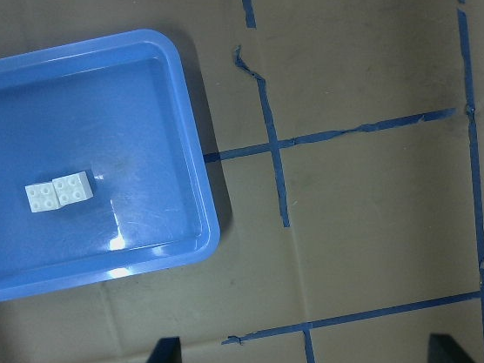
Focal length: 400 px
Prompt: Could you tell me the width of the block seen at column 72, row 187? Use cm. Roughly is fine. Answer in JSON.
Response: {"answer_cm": 4}

